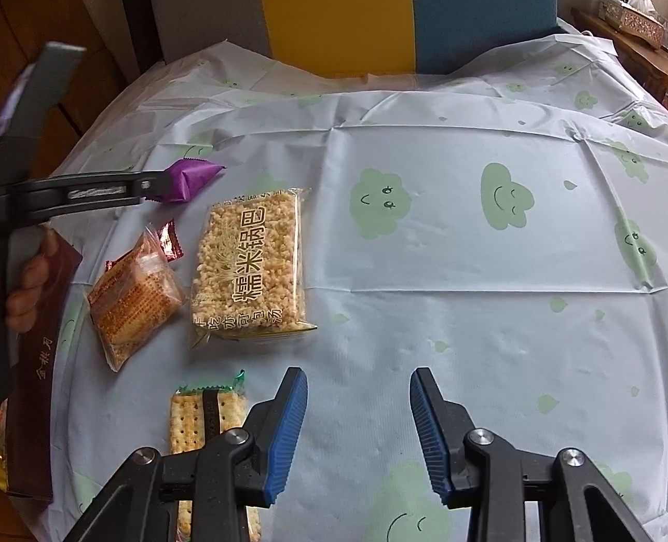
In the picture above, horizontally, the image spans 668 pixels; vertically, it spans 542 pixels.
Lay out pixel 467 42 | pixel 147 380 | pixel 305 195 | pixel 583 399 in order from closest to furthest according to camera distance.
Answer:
pixel 583 399
pixel 147 380
pixel 305 195
pixel 467 42

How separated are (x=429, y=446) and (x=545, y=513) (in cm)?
4.3

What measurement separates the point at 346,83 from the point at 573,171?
2.033 ft

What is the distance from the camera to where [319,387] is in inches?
6.71

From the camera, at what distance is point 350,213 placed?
22.9 cm

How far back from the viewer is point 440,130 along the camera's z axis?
0.261 meters

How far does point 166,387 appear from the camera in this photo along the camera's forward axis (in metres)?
0.184

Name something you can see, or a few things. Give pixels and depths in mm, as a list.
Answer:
- rice-cake pack (251, 266): 196 mm

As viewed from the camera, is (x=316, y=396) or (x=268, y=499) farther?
(x=316, y=396)

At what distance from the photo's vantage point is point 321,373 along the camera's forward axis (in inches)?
6.87

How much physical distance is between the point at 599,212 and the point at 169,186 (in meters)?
0.364

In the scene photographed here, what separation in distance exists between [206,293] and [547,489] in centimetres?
19.8

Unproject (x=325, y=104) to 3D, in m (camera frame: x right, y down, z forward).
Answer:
(-0.011, -0.179, 0.310)

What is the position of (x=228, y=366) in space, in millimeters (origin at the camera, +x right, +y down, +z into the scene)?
(-67, 59, 185)

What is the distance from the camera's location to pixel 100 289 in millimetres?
198

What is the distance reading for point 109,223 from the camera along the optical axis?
290 mm

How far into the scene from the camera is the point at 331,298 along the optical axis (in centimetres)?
19.7

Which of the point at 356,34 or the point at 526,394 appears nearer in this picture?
the point at 526,394
